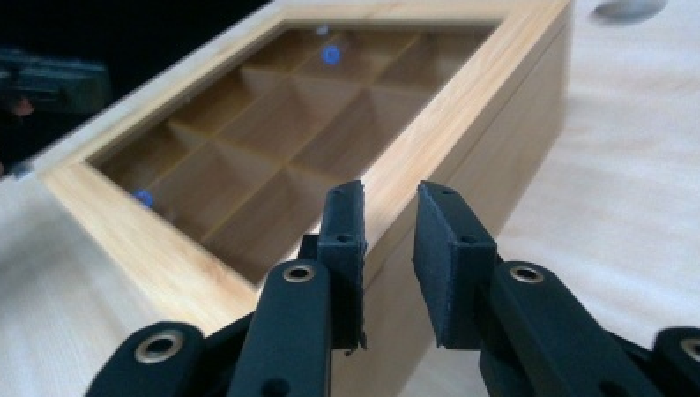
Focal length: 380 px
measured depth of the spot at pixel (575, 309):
60 millimeters
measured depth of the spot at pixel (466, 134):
141 millimeters
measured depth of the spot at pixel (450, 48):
225 millimeters
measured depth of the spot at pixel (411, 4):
253 millimeters
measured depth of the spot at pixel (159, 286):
124 millimeters
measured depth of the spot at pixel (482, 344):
74 millimeters
